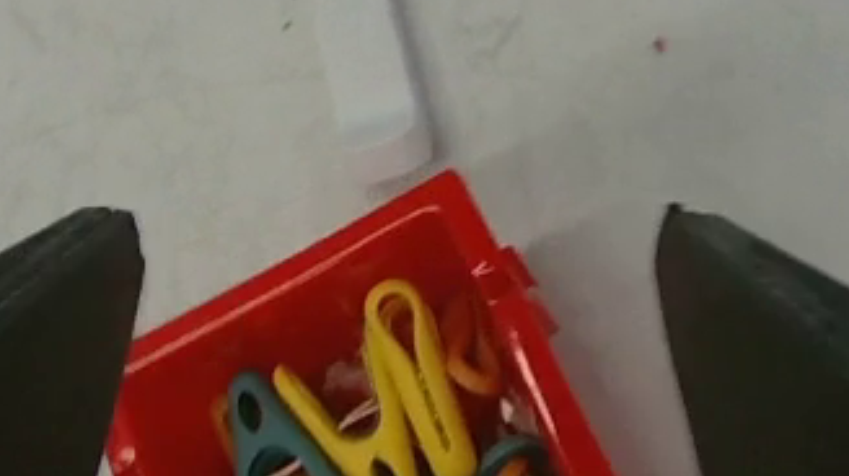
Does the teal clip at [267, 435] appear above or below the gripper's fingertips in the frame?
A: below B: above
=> A
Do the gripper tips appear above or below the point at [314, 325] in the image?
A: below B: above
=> B
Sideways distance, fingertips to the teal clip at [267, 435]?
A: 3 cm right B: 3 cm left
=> B
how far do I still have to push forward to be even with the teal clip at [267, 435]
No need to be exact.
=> 3 cm
